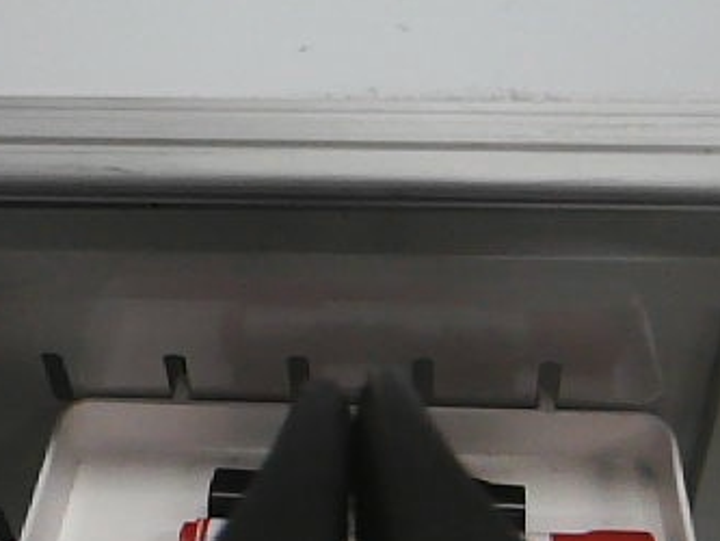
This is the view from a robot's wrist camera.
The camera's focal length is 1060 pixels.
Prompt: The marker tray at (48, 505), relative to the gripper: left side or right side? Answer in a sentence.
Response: The marker tray at (48, 505) lies to the gripper's left.

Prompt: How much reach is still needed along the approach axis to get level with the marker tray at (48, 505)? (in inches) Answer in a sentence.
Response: Along where the gripper points, the separation between its tips and the marker tray at (48, 505) is 6.8 inches.

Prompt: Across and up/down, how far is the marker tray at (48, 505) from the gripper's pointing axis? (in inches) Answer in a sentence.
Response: The sideways and vertical offset from the gripper's axis to the marker tray at (48, 505) is 3.7 inches to the left and 5.6 inches down.

